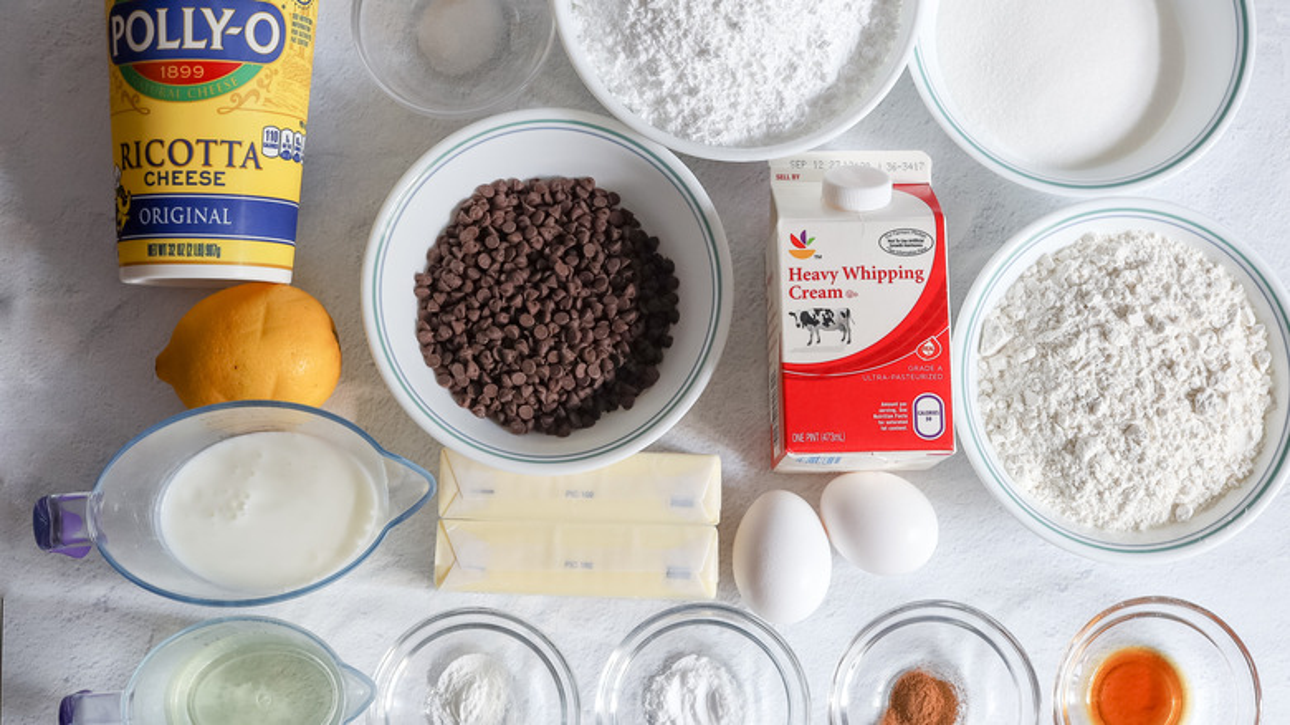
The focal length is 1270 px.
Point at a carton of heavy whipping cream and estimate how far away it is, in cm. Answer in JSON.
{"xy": [859, 313], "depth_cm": 51.9}
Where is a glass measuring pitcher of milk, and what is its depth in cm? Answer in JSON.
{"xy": [237, 504], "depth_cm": 50.5}
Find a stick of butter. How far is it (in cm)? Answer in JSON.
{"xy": [587, 492], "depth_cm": 55.1}
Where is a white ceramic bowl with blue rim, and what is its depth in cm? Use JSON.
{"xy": [528, 159], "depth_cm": 54.8}
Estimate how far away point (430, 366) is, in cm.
53.9
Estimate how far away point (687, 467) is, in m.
0.551
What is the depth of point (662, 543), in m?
0.550
